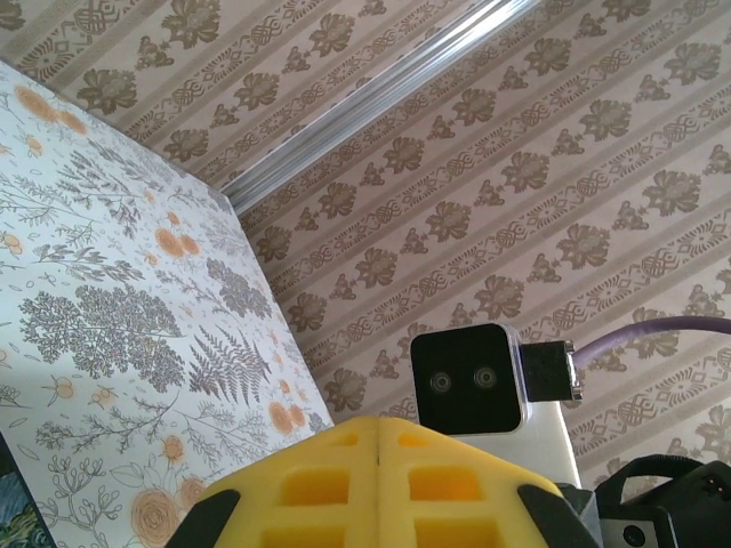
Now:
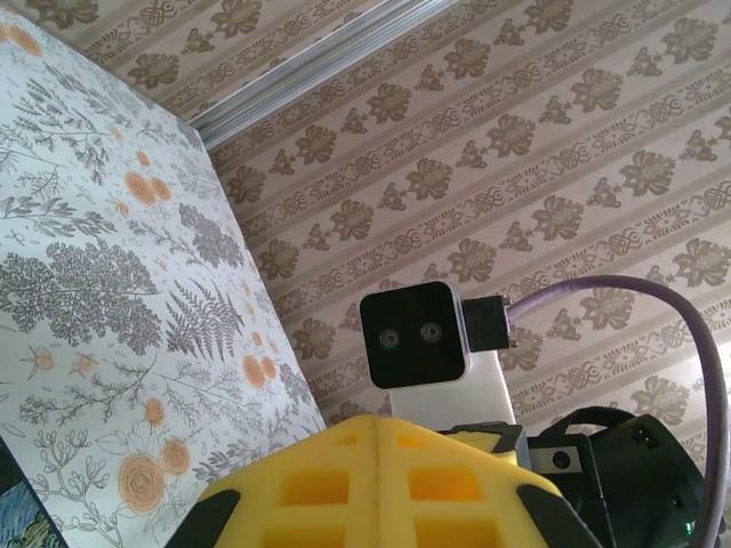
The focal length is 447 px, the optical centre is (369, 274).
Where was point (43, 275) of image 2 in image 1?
[71, 313]
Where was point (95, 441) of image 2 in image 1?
[109, 471]
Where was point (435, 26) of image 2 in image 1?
[442, 82]
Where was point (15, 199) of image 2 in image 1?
[51, 246]
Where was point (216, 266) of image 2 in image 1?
[243, 316]
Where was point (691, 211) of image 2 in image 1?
[727, 225]
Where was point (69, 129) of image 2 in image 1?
[105, 191]
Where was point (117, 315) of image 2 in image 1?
[139, 353]
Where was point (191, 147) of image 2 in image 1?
[220, 211]
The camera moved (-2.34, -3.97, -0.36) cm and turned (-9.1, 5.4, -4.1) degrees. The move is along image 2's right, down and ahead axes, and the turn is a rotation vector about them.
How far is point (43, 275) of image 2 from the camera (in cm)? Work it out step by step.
In image 1: (71, 313)
Lens distortion: small
Without the rotation = (71, 313) rotated by (9.1, -5.4, 4.1) degrees = (5, 217)
Parallax in y = 217 - 275 = -58 px
Pixels from centre = 217 - 274 = -57 px
Depth = (focal length · move down - pixels from centre · move ahead) / parallax = (447 · (-3.97) - (-57) · (-0.36)) / (-58) = (-1774.59 - 20.52) / (-58) = -1795.11 / (-58) = 31.0 cm
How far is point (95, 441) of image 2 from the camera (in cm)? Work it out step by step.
In image 1: (109, 471)
Lens distortion: small
Without the rotation = (109, 471) rotated by (9.1, -5.4, 4.1) degrees = (54, 380)
Parallax in y = 380 - 441 = -61 px
Pixels from centre = 380 - 274 = 106 px
Depth = (focal length · move down - pixels from centre · move ahead) / parallax = (447 · (-3.97) - 106 · (-0.36)) / (-61) = (-1774.59 - (-38.16)) / (-61) = -1736.43 / (-61) = 28.5 cm
